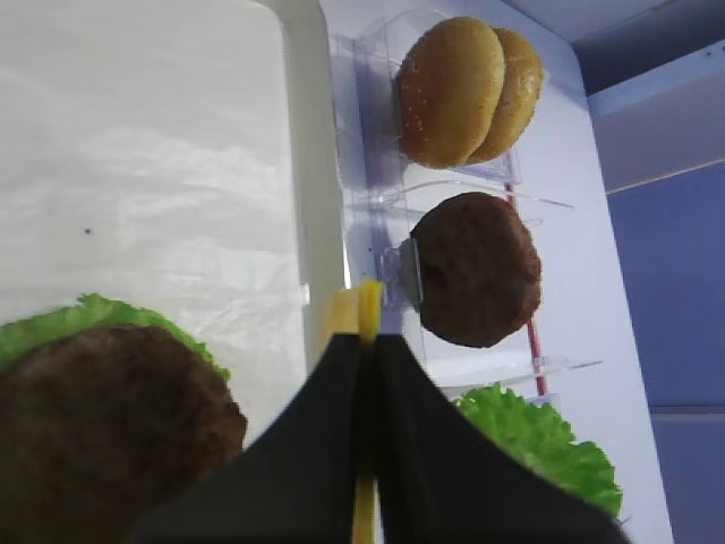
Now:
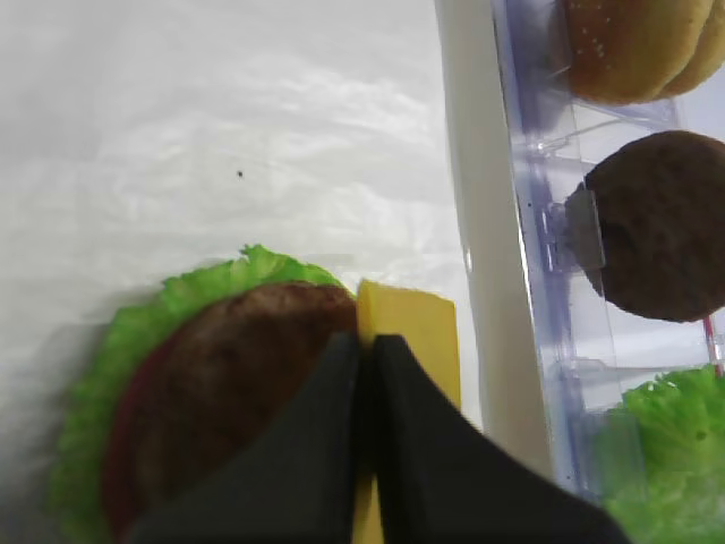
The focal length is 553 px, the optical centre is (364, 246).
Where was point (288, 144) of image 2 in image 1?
[136, 204]
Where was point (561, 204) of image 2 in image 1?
[396, 249]
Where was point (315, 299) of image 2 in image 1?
[136, 339]
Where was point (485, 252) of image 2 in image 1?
[320, 291]
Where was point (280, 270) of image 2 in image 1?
[114, 314]
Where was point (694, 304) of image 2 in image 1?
[485, 333]
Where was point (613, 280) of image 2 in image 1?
[431, 313]
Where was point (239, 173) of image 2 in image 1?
[87, 231]
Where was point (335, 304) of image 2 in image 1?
[155, 343]
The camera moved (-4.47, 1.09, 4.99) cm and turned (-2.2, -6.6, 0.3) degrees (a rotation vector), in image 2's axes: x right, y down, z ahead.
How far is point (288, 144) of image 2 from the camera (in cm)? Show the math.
In image 1: (136, 204)
Lens distortion: small
Corrected for the turn = (136, 204) rotated by (2.2, 6.6, -0.3) degrees = (207, 186)
Parallax in x = 207 − 288 = -81 px
Pixels from centre = 207 − 364 = -157 px
Depth = (focal length × move right − pixels from centre × move ahead) / parallax = (553 × (-4.47) − (-157) × 4.99) / (-81) = (-2471.91 − (-783.43)) / (-81) = -1688.48 / (-81) = 20.8 cm
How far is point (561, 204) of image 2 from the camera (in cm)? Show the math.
In image 1: (396, 249)
Lens distortion: small
Corrected for the turn = (396, 249) rotated by (2.2, 6.6, -0.3) degrees = (461, 227)
Parallax in x = 461 − 561 = -100 px
Pixels from centre = 461 − 364 = 97 px
Depth = (focal length × move right − pixels from centre × move ahead) / parallax = (553 × (-4.47) − 97 × 4.99) / (-100) = (-2471.91 − 484.03) / (-100) = -2955.94 / (-100) = 29.6 cm
